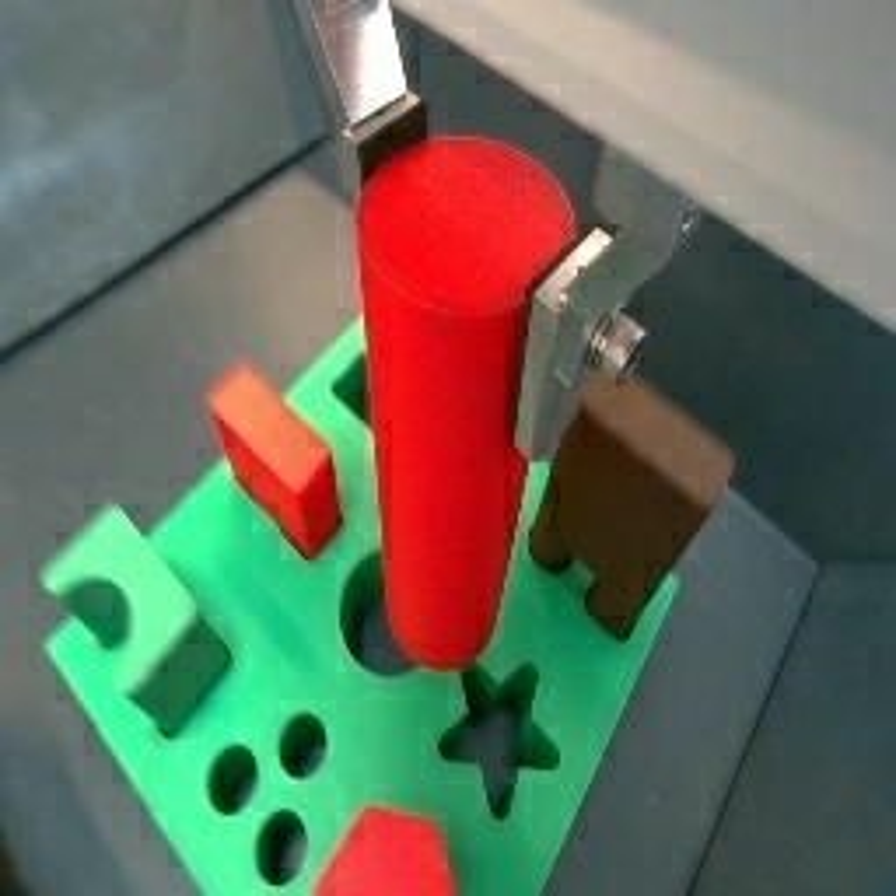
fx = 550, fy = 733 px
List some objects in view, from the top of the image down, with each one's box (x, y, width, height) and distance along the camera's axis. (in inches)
- green board with holes: [49, 326, 627, 570], 10.5 in
- red rectangular block: [210, 364, 133, 196], 10.0 in
- brown block: [528, 378, 207, 259], 8.4 in
- green block with notch: [46, 508, 185, 227], 8.4 in

